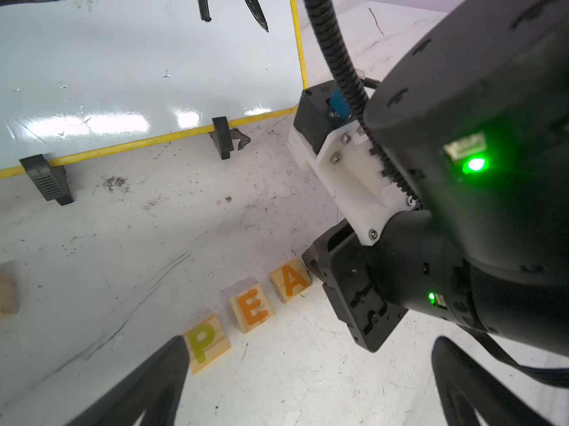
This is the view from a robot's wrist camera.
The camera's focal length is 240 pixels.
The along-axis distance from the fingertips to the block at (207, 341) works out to 2.5 inches.
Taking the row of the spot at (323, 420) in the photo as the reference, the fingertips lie above it.
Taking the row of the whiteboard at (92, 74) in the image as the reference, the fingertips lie below it.
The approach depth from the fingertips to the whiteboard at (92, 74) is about 6.1 inches.
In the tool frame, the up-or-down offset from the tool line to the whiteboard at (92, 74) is 3.7 inches up.
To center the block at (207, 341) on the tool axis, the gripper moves 3.2 inches left and 3.2 inches down.
